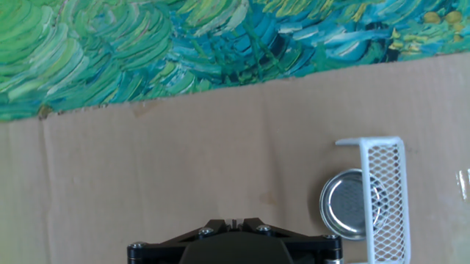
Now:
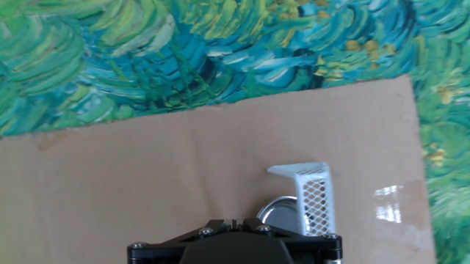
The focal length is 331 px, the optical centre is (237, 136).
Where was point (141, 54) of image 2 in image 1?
[219, 33]
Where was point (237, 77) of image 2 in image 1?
[307, 52]
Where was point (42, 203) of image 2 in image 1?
[135, 160]
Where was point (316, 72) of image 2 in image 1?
[390, 46]
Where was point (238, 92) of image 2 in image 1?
[307, 66]
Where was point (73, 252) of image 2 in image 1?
[158, 204]
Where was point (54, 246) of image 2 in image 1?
[144, 196]
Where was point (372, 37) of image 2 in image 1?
[455, 8]
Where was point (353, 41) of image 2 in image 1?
[432, 13]
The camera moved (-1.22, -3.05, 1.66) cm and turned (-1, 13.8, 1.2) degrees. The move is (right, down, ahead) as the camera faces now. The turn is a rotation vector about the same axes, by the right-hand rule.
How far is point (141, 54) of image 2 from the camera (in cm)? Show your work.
Match in image 1: (219, 33)
Lens distortion: small
With the camera's turn undone = (219, 33) rotated by (1, -13.8, -1.2) degrees = (134, 23)
Parallax in y = 23 − 54 = -31 px
Pixels from centre = 23 − 136 = -113 px
Depth = (focal length × move down − pixels from centre × move ahead) ÷ parallax = (331 × (-3.05) − (-113) × 1.66) ÷ (-31) = (-1009.55 − (-187.58)) ÷ (-31) = -821.97 ÷ (-31) = 26.5 cm
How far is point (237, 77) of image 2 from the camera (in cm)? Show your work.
Match in image 1: (307, 52)
Lens distortion: small
With the camera's turn undone = (307, 52) rotated by (1, -13.8, -1.2) degrees = (225, 47)
Parallax in y = 47 − 77 = -30 px
Pixels from centre = 47 − 136 = -89 px
Depth = (focal length × move down − pixels from centre × move ahead) ÷ parallax = (331 × (-3.05) − (-89) × 1.66) ÷ (-30) = (-1009.55 − (-147.74)) ÷ (-30) = -861.81 ÷ (-30) = 28.7 cm
